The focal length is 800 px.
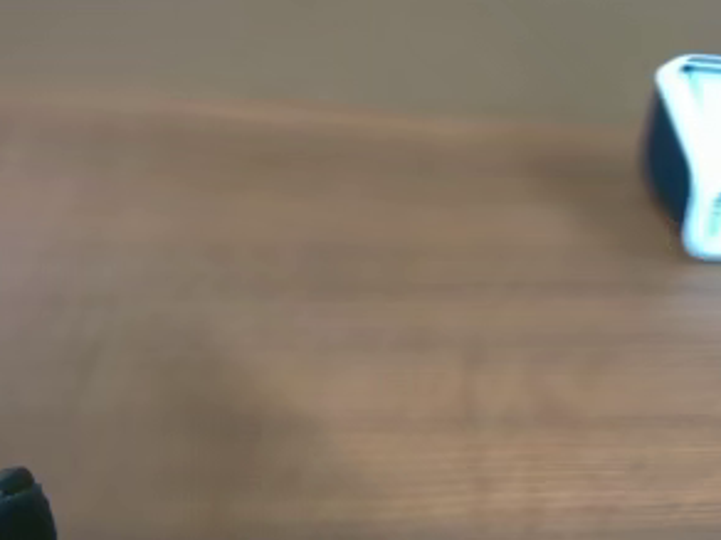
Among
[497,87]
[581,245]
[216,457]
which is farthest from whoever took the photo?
[497,87]

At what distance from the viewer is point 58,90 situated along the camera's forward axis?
598mm

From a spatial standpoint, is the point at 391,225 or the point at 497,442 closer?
the point at 497,442

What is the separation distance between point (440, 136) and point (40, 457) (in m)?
0.359

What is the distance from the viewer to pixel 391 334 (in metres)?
0.395

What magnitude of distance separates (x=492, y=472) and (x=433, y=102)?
0.357m

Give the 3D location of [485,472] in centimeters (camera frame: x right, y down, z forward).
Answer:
(5.1, 8.2, 32.5)

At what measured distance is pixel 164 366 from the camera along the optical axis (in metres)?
0.368

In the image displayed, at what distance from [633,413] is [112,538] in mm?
219

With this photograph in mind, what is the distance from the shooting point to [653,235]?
0.488 meters

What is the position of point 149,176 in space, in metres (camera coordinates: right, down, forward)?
(-0.126, -0.058, 0.507)

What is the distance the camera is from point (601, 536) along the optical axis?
0.988ft

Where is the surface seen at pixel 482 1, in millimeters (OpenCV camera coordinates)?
(89, -196, 568)

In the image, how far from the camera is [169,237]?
17.78 inches

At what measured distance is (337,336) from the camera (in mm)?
391

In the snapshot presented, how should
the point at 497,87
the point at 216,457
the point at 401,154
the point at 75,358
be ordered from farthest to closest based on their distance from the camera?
the point at 497,87 → the point at 401,154 → the point at 75,358 → the point at 216,457

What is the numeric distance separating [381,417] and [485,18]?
347 mm

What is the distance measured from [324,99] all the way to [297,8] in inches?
2.82

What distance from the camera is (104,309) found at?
39.8 cm

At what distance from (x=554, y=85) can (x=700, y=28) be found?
12.0cm

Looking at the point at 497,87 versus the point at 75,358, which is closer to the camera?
the point at 75,358

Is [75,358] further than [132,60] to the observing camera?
No

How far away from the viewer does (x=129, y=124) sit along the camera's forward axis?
56.3cm
